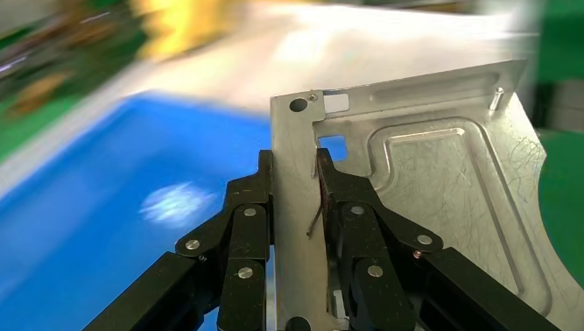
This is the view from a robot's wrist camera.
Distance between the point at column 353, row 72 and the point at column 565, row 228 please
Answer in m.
That's roughly 0.386 meters.
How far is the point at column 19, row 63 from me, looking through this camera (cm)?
About 244.2 centimeters from the camera.
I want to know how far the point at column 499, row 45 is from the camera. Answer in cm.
The depth is 47.9 centimeters.
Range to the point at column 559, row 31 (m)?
Approximately 1.084 meters.
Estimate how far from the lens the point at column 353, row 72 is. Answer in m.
About 0.498 meters from the camera.
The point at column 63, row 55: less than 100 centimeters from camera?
Nope.
